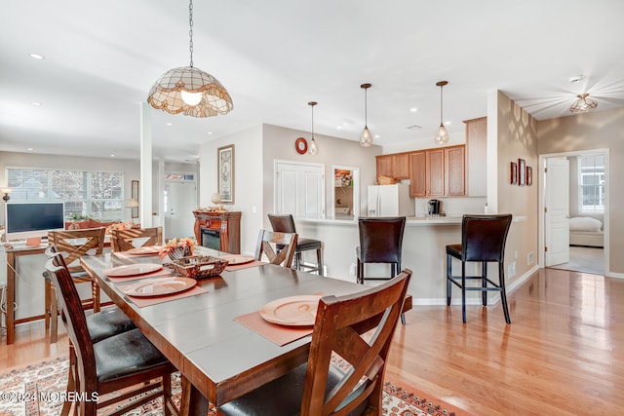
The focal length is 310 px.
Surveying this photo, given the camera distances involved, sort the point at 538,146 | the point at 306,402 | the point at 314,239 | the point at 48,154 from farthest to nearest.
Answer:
1. the point at 48,154
2. the point at 538,146
3. the point at 314,239
4. the point at 306,402

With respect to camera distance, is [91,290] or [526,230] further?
[526,230]

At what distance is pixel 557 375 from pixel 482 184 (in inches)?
117

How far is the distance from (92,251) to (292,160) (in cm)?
319

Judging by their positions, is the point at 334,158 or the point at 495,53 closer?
the point at 495,53

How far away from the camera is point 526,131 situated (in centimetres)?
464

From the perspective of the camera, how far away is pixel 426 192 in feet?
19.7

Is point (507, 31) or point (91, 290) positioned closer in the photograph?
point (507, 31)

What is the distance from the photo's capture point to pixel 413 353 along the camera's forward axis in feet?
7.94

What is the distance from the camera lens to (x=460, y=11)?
211 centimetres

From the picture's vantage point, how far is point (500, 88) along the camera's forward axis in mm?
3539

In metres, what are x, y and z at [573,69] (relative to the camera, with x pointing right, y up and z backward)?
(2.60, 1.38, -3.07)

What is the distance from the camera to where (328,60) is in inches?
112

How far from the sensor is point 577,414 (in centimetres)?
172

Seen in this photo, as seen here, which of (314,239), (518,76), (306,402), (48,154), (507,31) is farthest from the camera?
(48,154)

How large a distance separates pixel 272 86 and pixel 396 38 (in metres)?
1.48

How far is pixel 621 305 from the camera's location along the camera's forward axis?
3.39m

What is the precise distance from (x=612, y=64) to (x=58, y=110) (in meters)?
6.53

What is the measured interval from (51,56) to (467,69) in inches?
150

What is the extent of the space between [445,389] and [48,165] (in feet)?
32.7

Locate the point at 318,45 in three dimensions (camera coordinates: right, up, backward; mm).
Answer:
(52, 1343, -2547)

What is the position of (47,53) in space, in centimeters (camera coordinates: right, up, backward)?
(-224, 131, -262)

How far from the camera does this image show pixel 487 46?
258 cm
